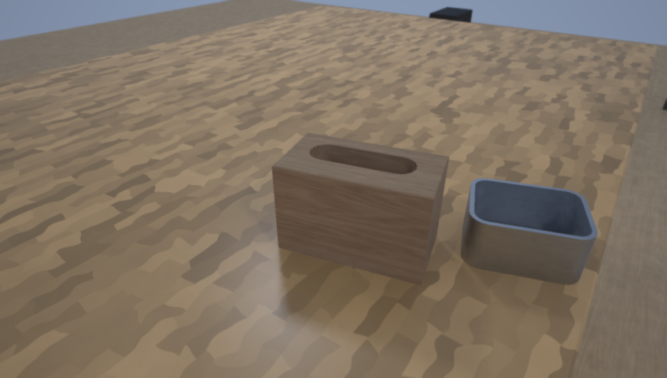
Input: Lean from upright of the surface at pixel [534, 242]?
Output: 0°
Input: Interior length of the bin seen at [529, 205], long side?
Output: 7.9 cm
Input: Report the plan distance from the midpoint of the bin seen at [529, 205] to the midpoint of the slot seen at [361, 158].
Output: 12.6 cm
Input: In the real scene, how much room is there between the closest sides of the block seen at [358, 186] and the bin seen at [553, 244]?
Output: 2.0 cm
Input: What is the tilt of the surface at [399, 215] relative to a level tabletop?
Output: 90°
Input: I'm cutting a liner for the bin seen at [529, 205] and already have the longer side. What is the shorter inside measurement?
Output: 6.0 cm
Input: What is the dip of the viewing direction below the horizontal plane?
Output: 32°
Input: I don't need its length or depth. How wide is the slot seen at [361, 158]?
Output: 2.6 cm
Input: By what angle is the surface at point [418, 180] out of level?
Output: 0°
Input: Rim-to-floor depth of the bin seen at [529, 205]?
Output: 3.8 cm
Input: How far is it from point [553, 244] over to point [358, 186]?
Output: 14.1 cm
